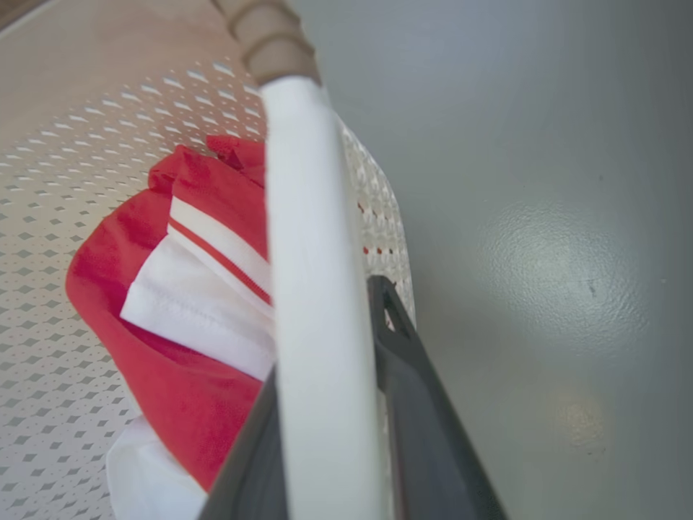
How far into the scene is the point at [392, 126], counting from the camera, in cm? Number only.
20.9
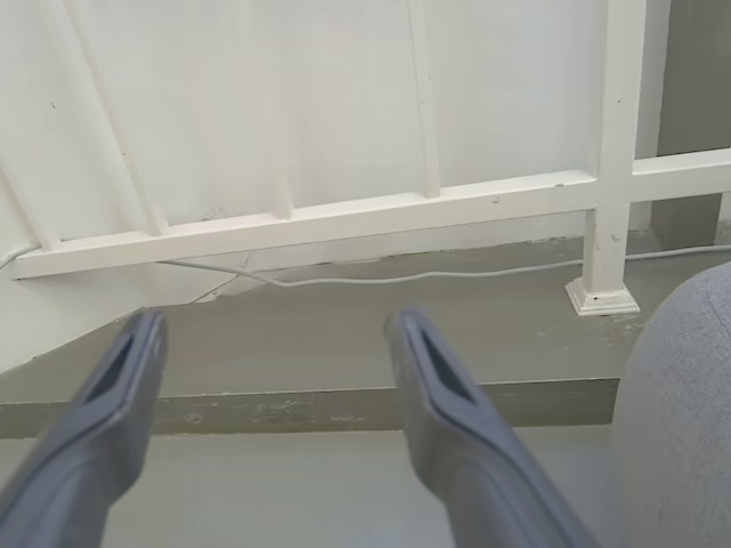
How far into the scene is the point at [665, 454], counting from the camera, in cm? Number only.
37.7
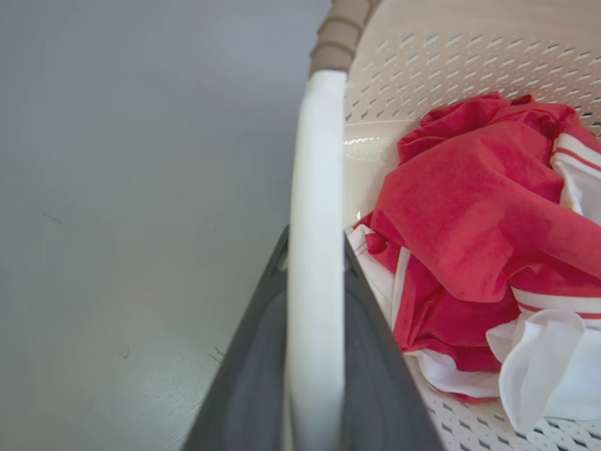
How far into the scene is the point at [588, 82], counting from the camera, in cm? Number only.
17.9
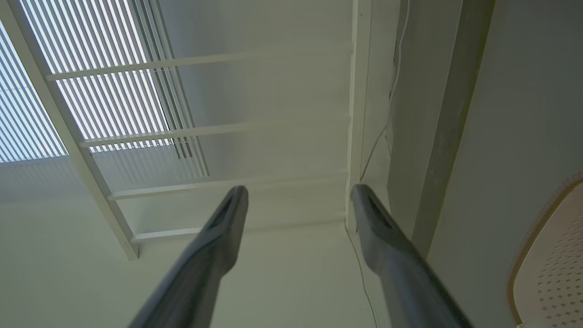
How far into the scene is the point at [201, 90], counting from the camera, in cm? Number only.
96.1
